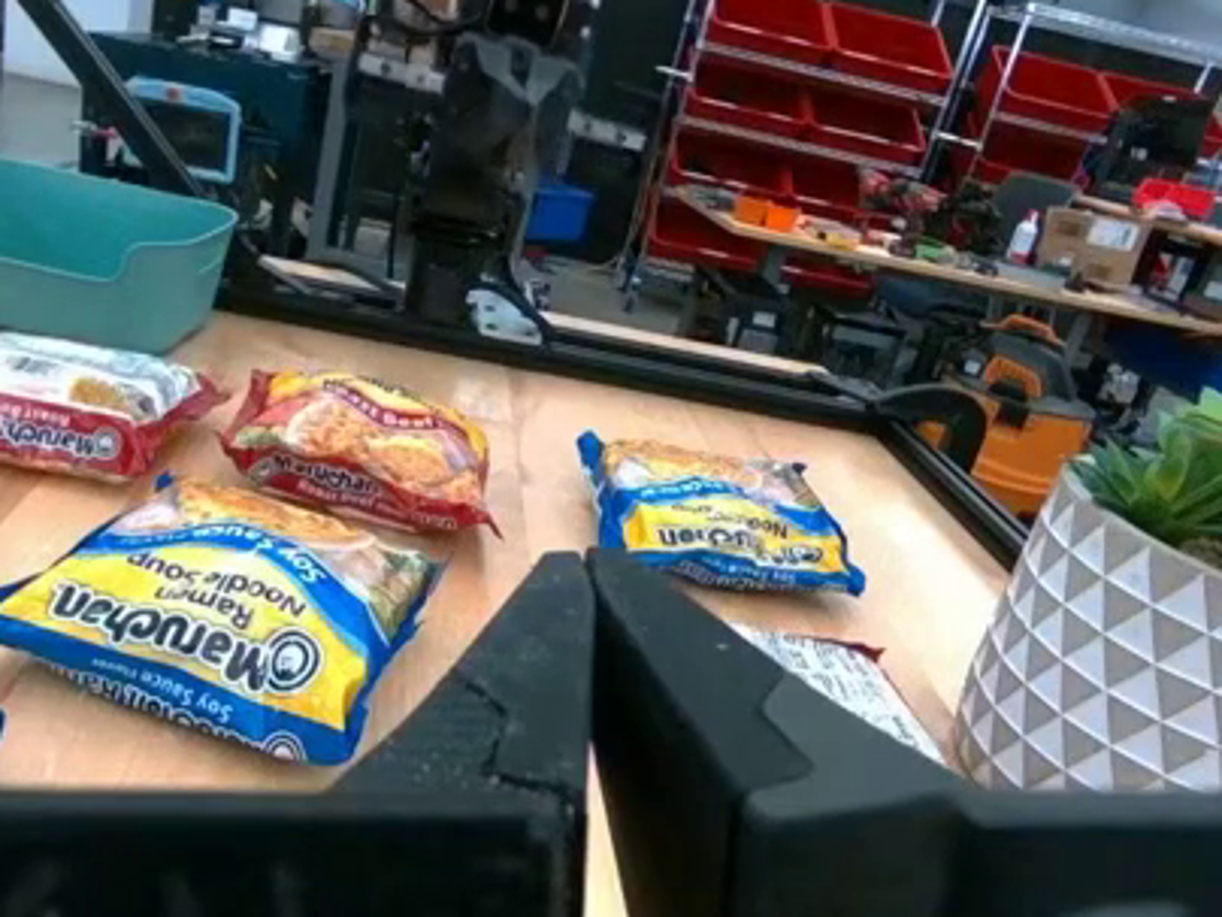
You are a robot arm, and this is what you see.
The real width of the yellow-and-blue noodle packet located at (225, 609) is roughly 12.1 cm.
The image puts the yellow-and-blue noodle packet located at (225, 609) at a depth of 33.4 cm.
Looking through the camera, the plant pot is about 31.9 cm away.
